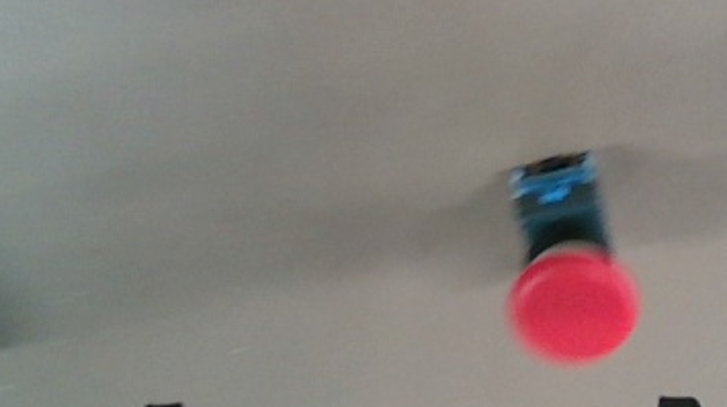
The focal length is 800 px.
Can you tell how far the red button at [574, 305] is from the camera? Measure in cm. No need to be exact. The camera is separated from the red button at [574, 305] by 24 centimeters.
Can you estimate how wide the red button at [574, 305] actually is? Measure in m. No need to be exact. Side to side, the width of the red button at [574, 305] is about 0.04 meters.
